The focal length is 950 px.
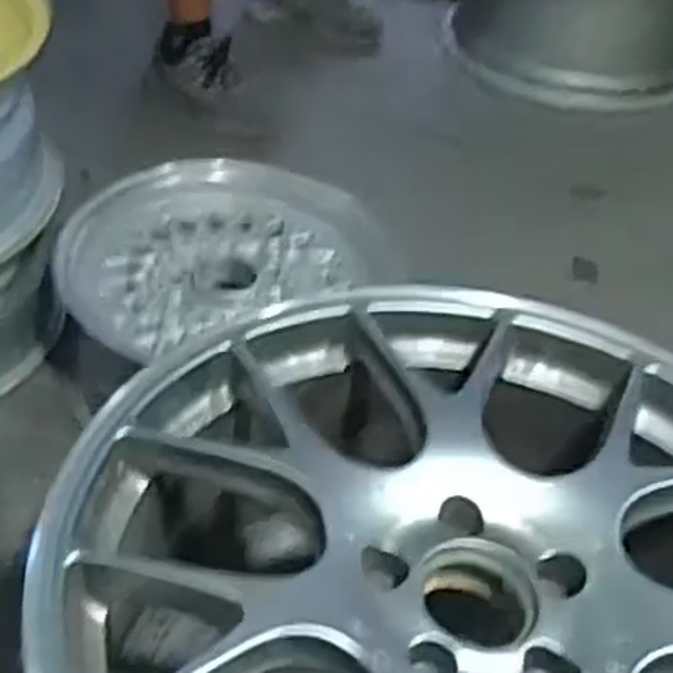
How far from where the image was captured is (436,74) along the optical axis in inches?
80.98

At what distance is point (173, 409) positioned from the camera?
25.59 inches

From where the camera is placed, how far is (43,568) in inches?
20.04

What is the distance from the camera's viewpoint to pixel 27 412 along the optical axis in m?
1.108

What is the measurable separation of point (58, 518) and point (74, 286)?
537 millimetres

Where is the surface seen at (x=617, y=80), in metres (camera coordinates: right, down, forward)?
(0.568, -0.523, 2.058)

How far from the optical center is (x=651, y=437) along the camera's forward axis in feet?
2.349

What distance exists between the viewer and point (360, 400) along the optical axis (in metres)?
0.782

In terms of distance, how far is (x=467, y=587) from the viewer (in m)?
0.626

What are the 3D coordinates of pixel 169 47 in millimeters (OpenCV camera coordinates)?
(-310, -523, 1723)

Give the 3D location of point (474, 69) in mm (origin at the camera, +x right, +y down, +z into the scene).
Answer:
(278, -553, 2047)

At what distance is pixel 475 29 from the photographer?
202.6 centimetres

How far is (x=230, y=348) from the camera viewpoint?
26.56 inches

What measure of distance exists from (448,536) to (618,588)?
10.1cm

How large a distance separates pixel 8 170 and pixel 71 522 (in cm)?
62.0
